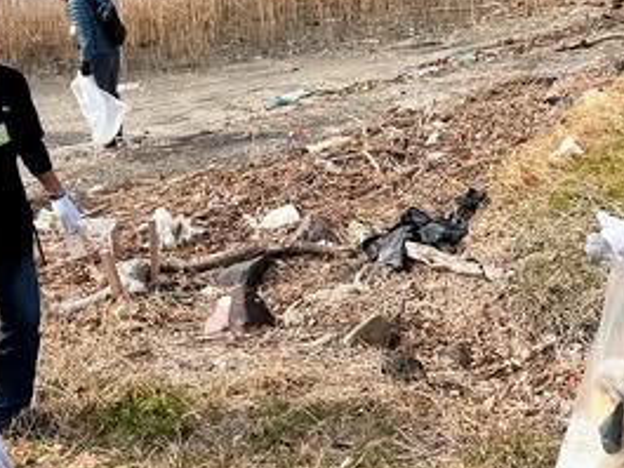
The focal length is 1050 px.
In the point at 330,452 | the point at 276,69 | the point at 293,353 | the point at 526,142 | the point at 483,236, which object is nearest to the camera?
the point at 330,452

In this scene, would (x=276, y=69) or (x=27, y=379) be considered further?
(x=276, y=69)

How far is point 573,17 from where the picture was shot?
43.2 feet

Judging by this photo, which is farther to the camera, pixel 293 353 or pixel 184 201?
pixel 184 201

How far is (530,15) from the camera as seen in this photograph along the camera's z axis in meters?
14.1

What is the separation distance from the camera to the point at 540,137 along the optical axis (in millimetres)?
6878

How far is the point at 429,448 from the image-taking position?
3856 mm

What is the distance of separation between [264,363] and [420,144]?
3.47 meters

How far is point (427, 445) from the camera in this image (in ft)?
12.7

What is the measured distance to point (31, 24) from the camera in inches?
529

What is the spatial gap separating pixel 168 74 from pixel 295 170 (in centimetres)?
573

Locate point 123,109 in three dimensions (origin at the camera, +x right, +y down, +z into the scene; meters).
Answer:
(-1.55, -1.03, 8.63)

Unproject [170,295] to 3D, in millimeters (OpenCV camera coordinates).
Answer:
(-731, 311, 5527)

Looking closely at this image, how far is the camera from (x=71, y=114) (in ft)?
36.2

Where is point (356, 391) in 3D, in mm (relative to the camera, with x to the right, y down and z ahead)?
(177, 613, 4217)

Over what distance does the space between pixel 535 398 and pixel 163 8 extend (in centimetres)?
1015

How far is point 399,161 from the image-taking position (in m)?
7.33

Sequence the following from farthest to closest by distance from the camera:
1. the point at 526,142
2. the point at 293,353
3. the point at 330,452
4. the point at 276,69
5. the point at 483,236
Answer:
1. the point at 276,69
2. the point at 526,142
3. the point at 483,236
4. the point at 293,353
5. the point at 330,452

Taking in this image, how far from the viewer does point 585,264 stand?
15.3 feet

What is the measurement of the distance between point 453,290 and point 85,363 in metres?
1.72

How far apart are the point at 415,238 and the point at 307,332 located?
1019 mm

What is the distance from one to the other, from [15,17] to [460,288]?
32.6 feet

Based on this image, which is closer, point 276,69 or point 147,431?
point 147,431
